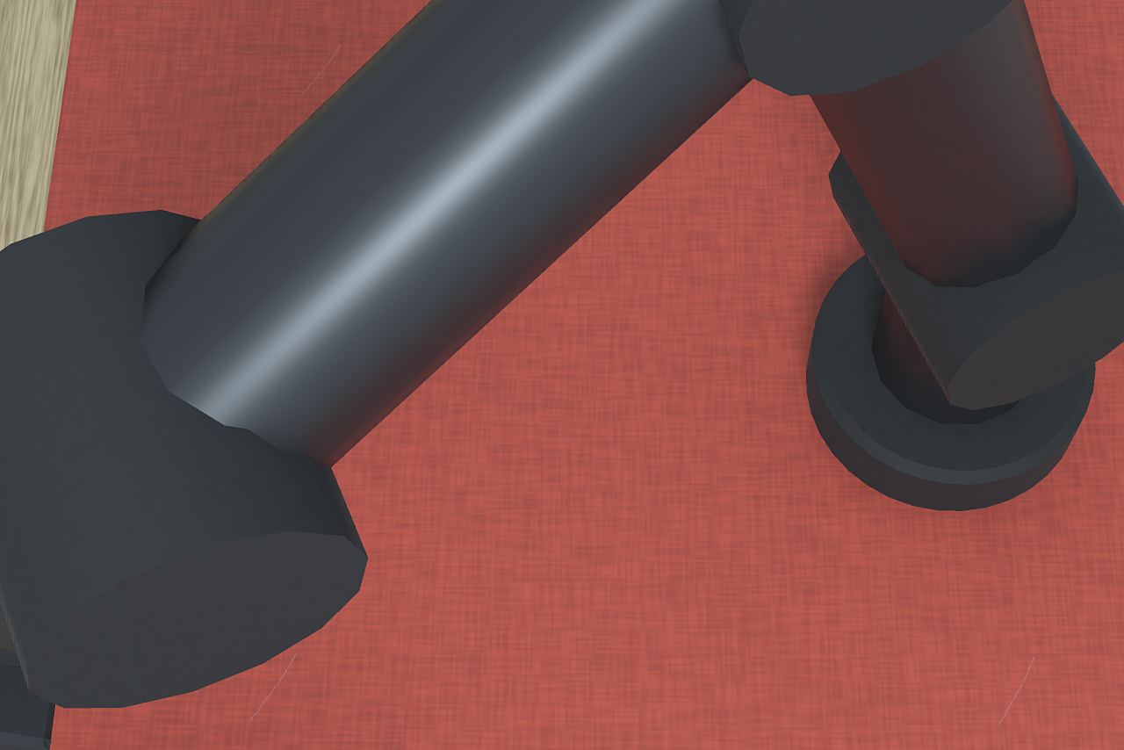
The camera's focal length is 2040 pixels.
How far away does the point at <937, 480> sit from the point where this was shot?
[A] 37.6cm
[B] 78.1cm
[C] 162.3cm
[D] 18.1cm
B
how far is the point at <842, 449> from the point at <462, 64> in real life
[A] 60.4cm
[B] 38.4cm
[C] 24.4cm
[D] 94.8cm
B
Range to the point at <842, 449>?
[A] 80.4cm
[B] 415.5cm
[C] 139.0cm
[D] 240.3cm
A
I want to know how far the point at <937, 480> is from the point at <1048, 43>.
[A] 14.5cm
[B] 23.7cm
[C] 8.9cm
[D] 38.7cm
B
